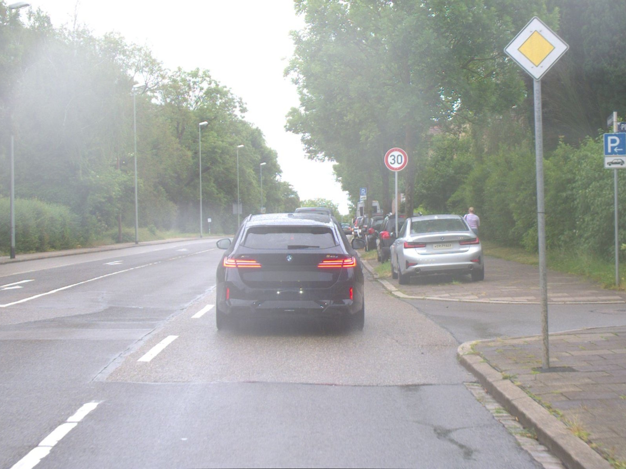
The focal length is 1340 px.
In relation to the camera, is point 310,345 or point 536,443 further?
point 310,345

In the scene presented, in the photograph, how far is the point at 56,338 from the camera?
14951 mm

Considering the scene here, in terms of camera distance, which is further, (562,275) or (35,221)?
(35,221)

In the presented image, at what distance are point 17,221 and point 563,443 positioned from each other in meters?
51.9

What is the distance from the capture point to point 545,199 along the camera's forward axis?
38931 millimetres

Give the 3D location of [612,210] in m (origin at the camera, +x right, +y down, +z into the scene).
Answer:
(6.02, -0.49, 26.98)

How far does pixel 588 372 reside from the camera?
1141 centimetres

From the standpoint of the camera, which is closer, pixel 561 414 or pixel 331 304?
pixel 561 414

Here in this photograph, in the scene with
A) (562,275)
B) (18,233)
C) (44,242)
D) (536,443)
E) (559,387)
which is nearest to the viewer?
(536,443)

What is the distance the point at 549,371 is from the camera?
11.5 metres

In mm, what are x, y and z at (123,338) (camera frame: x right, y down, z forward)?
(-2224, 1213, 15653)

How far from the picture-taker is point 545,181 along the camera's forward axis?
3932cm

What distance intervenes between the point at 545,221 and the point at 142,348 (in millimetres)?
27416

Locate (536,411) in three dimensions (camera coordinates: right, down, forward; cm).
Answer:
(160, 126, 965)

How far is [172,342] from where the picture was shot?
14.8 metres

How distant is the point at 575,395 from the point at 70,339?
676 centimetres

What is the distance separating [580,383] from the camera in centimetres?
1083

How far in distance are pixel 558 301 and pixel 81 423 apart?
14.2 metres

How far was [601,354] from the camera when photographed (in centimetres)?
1273

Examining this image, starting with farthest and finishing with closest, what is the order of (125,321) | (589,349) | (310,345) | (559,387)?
1. (125,321)
2. (310,345)
3. (589,349)
4. (559,387)

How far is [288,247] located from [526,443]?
7486 mm

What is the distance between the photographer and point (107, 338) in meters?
15.3

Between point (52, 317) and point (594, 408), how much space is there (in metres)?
10.5
